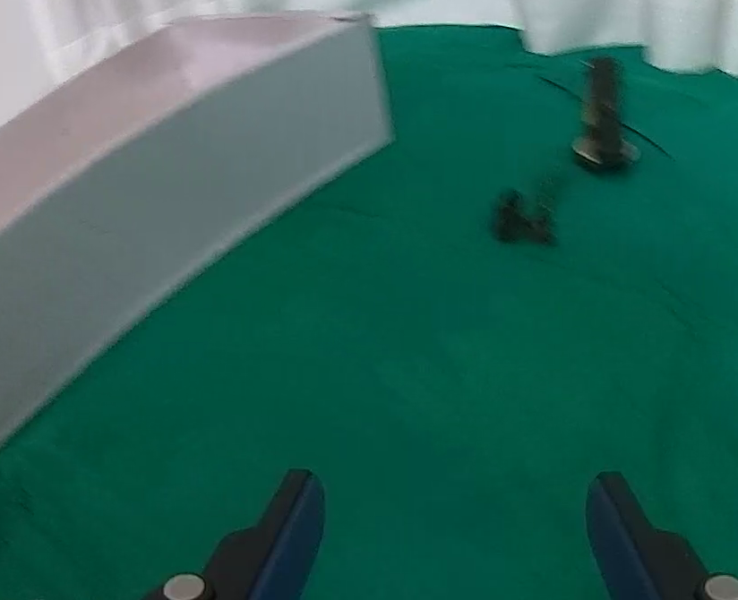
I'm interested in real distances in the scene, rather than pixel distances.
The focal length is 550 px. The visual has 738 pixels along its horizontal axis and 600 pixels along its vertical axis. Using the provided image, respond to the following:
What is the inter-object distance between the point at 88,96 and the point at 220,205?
30.6 cm

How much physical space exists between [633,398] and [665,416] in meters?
0.015

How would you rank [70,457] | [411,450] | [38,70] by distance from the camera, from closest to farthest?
1. [411,450]
2. [70,457]
3. [38,70]

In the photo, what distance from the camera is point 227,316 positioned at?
282 mm

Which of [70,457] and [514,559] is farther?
[70,457]

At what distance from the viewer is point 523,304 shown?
0.241 m

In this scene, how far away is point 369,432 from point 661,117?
0.999 ft

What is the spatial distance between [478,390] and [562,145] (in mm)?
200

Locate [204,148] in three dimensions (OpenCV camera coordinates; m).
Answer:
(-0.100, -0.090, 0.311)

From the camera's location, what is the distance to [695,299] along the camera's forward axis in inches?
8.56

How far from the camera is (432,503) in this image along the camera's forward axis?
182 millimetres

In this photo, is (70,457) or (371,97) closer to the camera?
(70,457)

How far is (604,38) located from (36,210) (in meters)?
0.476

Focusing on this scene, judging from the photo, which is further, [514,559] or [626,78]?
[626,78]

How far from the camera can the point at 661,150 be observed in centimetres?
30.9

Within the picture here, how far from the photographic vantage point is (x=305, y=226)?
0.328 metres

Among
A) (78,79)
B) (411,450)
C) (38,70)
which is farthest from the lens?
(38,70)

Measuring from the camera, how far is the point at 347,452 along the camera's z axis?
20.7cm

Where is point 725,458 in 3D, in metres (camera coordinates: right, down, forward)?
(0.126, 0.057, 0.161)

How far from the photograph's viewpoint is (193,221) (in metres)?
0.322

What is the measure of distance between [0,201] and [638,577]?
23.74 inches

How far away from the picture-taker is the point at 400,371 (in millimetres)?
231

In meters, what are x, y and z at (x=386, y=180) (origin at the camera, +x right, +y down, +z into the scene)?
(0.010, -0.076, 0.345)
